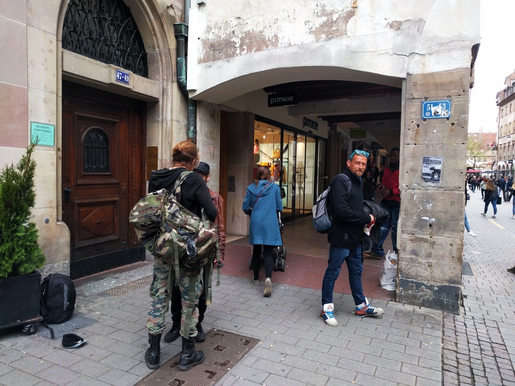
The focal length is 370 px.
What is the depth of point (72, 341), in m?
3.43
